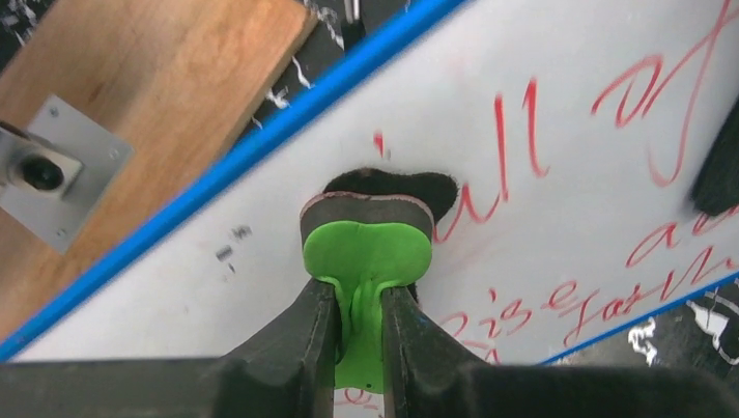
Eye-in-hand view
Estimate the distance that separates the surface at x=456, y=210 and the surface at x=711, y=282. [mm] Roughly 154 mm.
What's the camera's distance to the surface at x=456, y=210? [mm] About 140 mm.
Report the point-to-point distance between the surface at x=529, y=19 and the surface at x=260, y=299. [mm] Somewhere around 116 mm.
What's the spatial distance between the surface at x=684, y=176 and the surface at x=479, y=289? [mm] About 79 mm, straight-line.
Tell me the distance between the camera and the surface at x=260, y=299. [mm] 153 mm or so.
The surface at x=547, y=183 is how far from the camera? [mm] About 139 mm.
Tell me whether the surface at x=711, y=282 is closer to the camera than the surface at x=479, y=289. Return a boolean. False
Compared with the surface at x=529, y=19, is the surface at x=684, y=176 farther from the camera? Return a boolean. True
